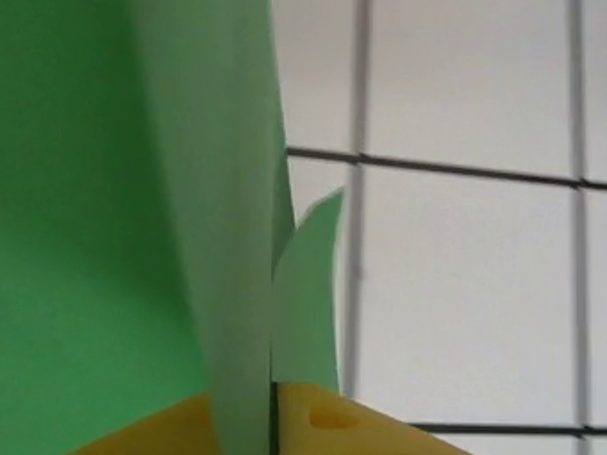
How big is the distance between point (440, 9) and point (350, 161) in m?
0.078

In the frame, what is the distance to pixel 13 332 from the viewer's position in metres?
0.165

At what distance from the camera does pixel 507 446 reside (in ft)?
0.943

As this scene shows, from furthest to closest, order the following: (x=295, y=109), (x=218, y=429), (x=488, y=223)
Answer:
(x=488, y=223) → (x=295, y=109) → (x=218, y=429)

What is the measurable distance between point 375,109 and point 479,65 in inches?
2.06

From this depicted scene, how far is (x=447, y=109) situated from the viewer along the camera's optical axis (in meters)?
0.291

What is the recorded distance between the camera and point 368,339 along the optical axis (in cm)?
27.4

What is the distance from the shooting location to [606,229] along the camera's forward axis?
0.309m

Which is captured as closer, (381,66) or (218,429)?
(218,429)

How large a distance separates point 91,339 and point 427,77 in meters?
0.185

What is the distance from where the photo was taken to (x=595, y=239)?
1.006 feet

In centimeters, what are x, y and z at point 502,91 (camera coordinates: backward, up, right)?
(-30.0, 5.8, 8.4)

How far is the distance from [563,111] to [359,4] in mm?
100

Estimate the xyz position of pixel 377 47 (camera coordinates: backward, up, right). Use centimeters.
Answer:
(-28.5, 7.4, 3.0)

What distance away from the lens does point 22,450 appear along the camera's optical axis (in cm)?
17.8

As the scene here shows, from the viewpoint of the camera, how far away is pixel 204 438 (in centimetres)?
7.7

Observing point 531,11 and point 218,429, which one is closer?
point 218,429
